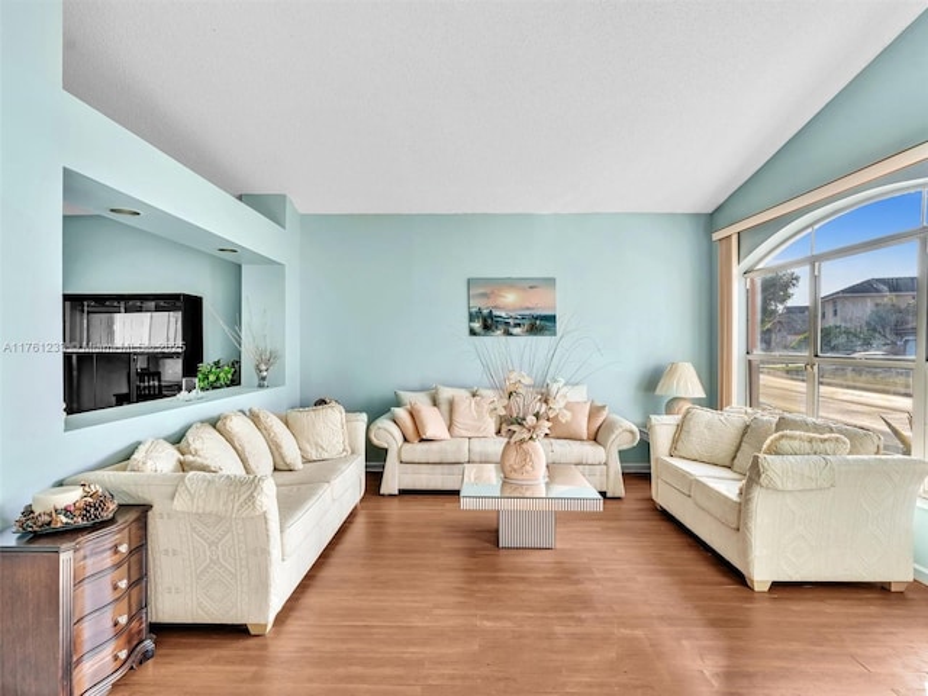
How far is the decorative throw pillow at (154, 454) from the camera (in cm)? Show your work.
Edge pixels: (127, 464), (182, 466)
Real size: about 28.8 cm
Size in the image = sqrt((182 - 127)^2 + (466 - 464)^2) = 55 px
Focal length: about 480 px
Depth = focal length * real size / size in the image = 480 * 28.8 / 55 = 251.3 cm
